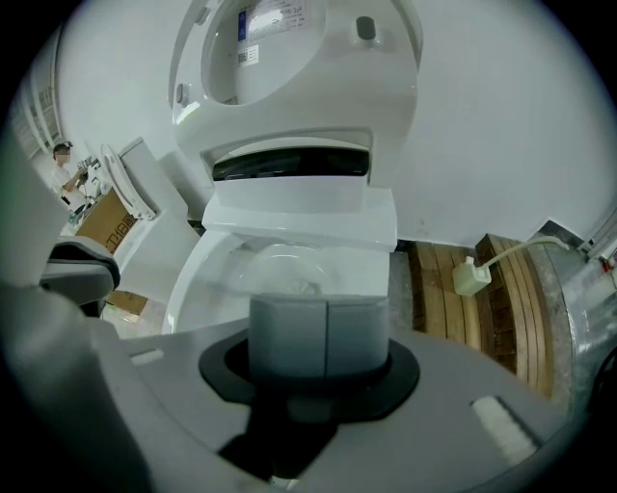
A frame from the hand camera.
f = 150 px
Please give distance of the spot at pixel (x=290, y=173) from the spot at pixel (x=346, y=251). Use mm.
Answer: 153 mm.
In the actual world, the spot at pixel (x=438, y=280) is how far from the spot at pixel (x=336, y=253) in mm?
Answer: 505 mm.
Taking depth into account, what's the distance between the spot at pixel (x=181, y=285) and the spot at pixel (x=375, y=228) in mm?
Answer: 378 mm.
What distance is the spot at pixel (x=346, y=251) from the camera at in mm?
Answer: 237 mm.
